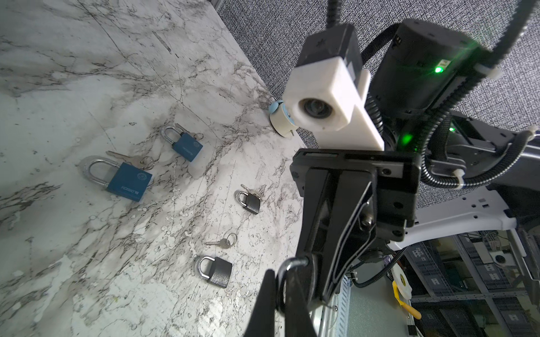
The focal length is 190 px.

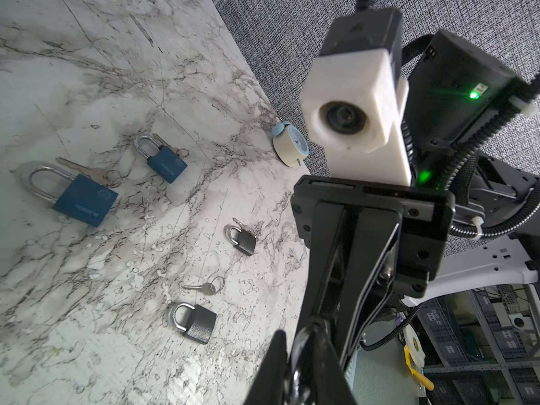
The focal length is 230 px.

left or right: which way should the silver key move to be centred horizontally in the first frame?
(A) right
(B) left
(A)
